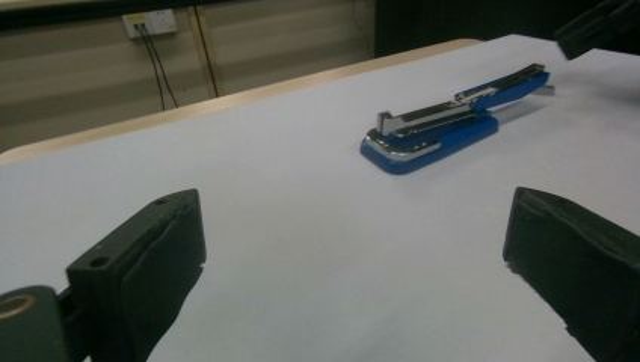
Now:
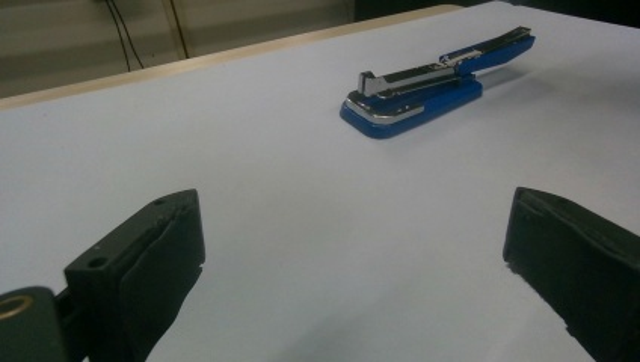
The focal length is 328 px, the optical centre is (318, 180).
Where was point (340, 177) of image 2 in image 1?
[359, 212]
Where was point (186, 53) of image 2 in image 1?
[215, 88]
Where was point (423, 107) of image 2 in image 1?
[440, 144]
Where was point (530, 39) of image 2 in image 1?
[545, 76]
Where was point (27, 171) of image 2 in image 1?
[79, 204]
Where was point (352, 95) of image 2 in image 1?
[371, 133]
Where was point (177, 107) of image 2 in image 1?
[209, 145]
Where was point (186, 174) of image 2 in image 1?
[217, 208]
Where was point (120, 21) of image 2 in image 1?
[156, 61]
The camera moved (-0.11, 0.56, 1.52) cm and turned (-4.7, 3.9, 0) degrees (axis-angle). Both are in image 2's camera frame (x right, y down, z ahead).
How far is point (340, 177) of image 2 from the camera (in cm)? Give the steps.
In image 1: (359, 212)
Lens distortion: small
With the camera's turn undone = (359, 212) rotated by (4.7, -3.9, 0) degrees = (336, 185)
Shift in y = 185 − 177 = 8 px, too small to triangulate
Depth by eye ≈ 21.9 cm
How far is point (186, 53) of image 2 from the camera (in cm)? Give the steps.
In image 1: (215, 88)
Lens distortion: small
With the camera's turn undone = (215, 88) rotated by (4.7, -3.9, 0) degrees = (187, 56)
Shift in y = 56 − 53 = 3 px, too small to triangulate
Depth by eye ≈ 135.3 cm
